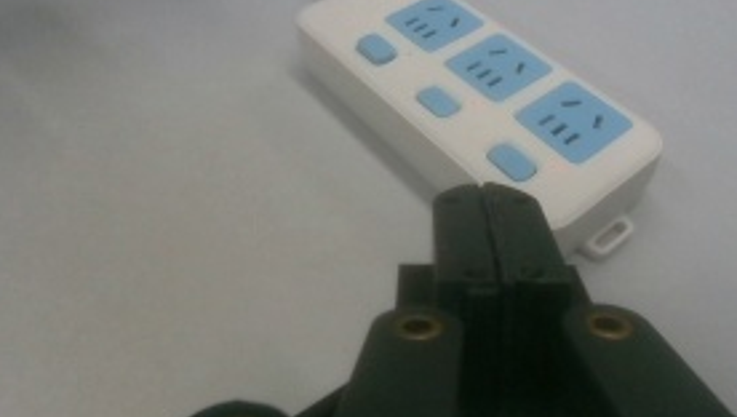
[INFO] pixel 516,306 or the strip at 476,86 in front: Pixel 516,306.
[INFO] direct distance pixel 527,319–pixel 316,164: 18.2 cm.
